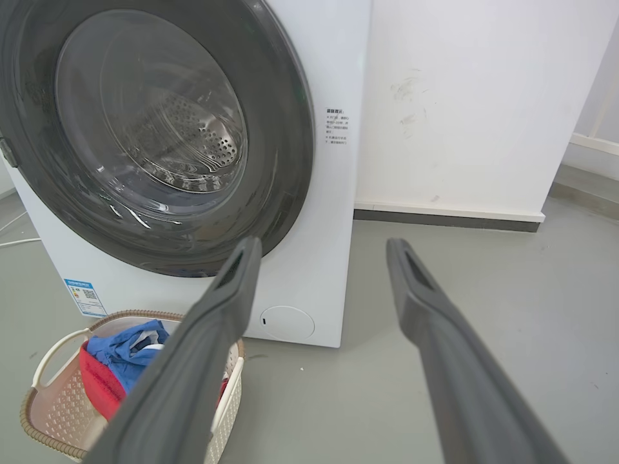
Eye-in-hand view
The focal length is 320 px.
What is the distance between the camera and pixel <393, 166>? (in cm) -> approximately 104.8 cm
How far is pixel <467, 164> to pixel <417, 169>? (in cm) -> approximately 15.7 cm
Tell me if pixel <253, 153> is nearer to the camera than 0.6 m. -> yes
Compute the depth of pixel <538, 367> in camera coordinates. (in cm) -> approximately 66.6 cm
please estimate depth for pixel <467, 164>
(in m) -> approximately 1.006 m
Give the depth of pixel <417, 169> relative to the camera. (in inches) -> approximately 40.9 in
